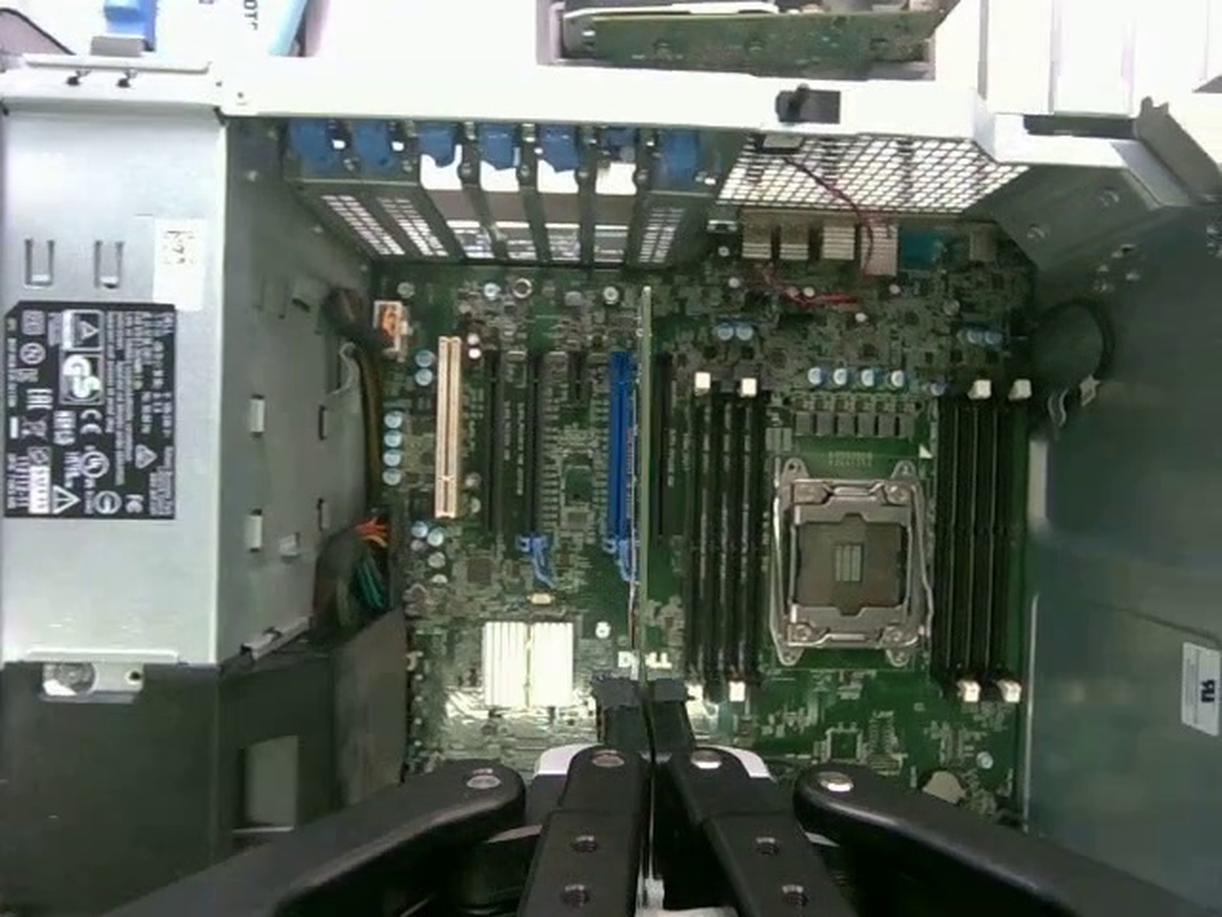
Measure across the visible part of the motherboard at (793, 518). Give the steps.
Physical span ≈ 31.1 cm
Edges: (392, 518), (1020, 518)
Span in pixels = 1020 − 392 = 628 px
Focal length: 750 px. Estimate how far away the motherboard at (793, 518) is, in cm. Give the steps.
Distance = focal length × physical span / span in pixels = 750 × 31.1 / 628 = 37.1 cm
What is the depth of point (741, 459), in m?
0.372
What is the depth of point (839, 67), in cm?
35.3
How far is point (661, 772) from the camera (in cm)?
11.2
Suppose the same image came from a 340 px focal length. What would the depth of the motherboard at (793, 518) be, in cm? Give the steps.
Distance = focal length × physical span / span in pixels = 340 × 31.1 / 628 = 16.8 cm
